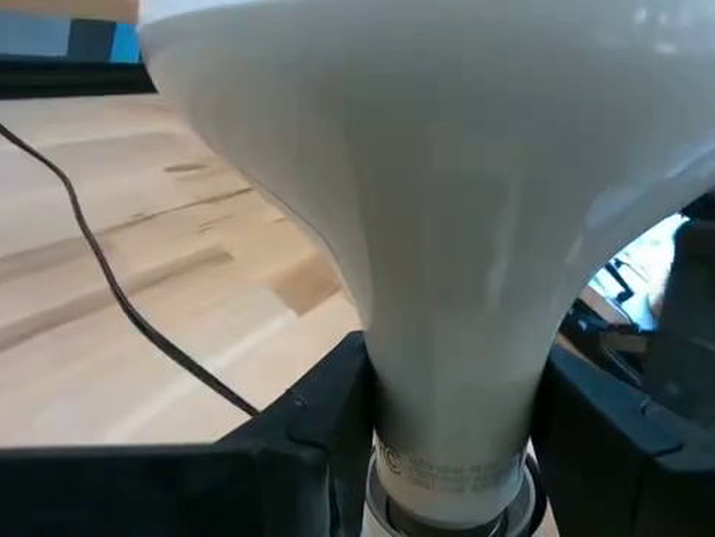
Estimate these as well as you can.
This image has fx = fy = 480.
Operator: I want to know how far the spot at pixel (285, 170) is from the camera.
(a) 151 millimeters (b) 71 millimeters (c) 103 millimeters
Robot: b
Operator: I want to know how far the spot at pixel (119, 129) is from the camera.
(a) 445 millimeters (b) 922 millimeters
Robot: a
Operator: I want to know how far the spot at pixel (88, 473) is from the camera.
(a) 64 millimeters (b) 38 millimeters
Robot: b
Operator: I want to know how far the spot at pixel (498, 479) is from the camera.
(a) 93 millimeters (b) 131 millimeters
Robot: a
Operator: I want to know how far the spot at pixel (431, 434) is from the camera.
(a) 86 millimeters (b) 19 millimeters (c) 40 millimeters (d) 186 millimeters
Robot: a
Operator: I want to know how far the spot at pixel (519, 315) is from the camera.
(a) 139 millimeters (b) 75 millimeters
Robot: b
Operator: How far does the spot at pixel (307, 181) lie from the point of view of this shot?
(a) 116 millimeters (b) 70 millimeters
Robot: b
